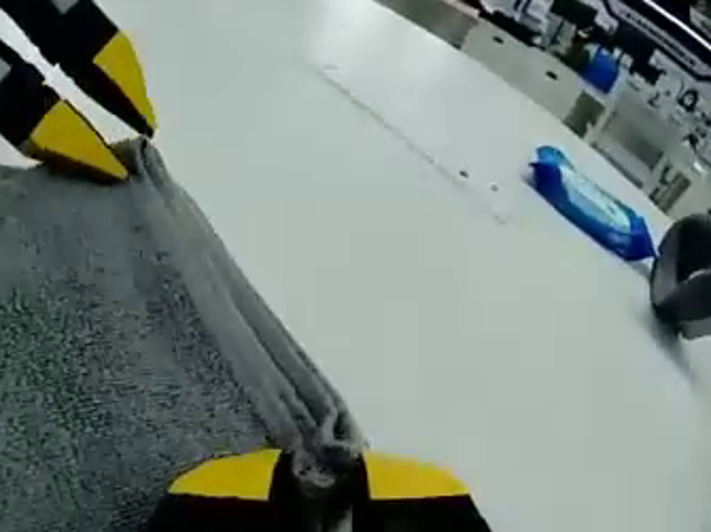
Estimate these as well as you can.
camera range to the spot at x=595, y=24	4.39 m
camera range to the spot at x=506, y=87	0.83 m
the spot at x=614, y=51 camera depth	4.47 m
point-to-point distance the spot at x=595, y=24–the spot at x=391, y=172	5.81 m
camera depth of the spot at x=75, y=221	0.15 m
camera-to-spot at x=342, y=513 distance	0.11 m
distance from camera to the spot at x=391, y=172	0.34 m
